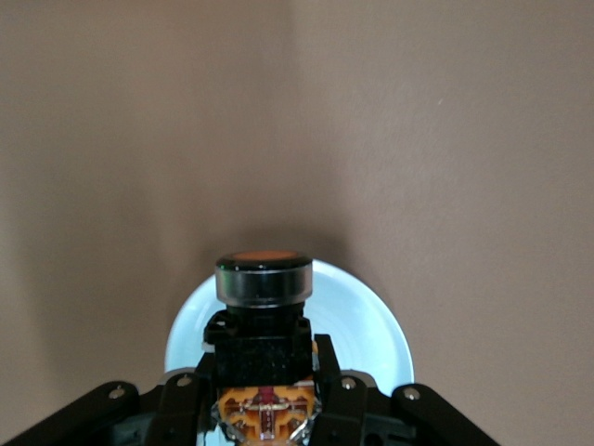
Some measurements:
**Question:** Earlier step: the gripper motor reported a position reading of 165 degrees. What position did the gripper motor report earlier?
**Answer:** It reported a position of 165 degrees.

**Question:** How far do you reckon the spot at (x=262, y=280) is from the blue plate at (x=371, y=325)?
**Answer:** 0.164 m

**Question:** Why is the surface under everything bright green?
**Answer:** It isn't green; the surface is a plain brownish beige.

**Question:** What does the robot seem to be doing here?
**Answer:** The gripper seems to be holding a dark round-topped object over a plate, perhaps to place it there or after picking it up.

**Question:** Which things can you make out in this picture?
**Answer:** A plate, a black gripper, a dark round-topped object, a plain brownish surface

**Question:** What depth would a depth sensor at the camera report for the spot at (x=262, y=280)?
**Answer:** 0.126 m

